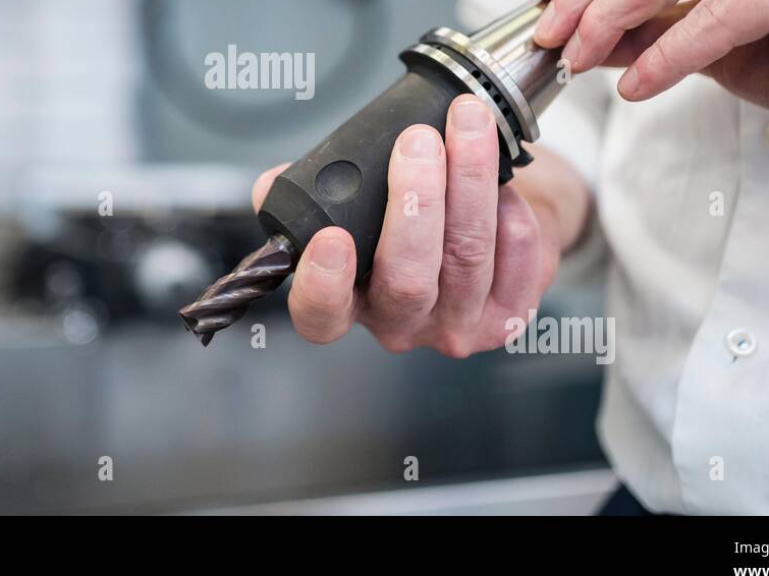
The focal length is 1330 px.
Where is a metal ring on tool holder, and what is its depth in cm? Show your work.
Position in the image: (473, 88)
Edge pixels: (426, 46), (520, 152)
Apparent size = √((520 − 426)² + (152 − 46)²) = 142 px
True size ≈ 6.0 cm
Depth = focal length × true size ÷ apparent size = 1330 × 6.0 ÷ 142 = 56.2 cm
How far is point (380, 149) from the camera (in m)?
0.55
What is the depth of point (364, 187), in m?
0.54
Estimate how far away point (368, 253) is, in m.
0.55
